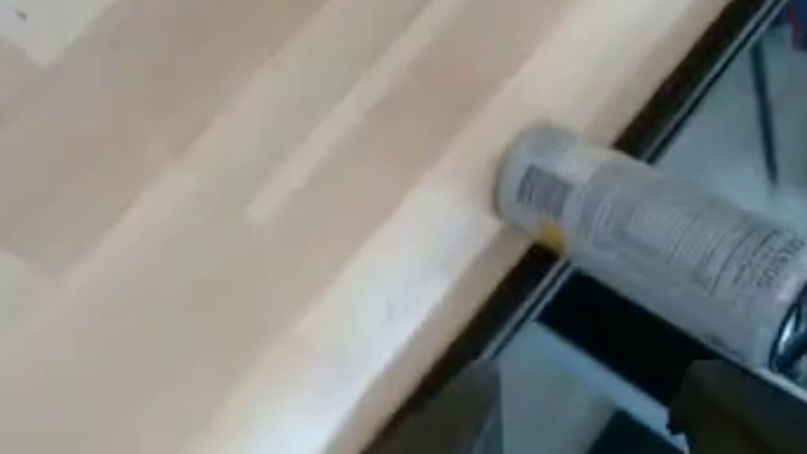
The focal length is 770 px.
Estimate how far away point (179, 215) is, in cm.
26.3
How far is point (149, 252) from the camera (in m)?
0.261
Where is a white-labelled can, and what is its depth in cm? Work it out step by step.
Position in the image: (685, 252)
Edges: (631, 299), (694, 188)
Apparent span = sqrt((694 - 631)^2 + (299 - 188)^2) = 128 px
True span: about 5.4 cm
Depth = focal length * true span / apparent span = 770 * 5.4 / 128 = 32.5 cm
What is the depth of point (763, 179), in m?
2.744
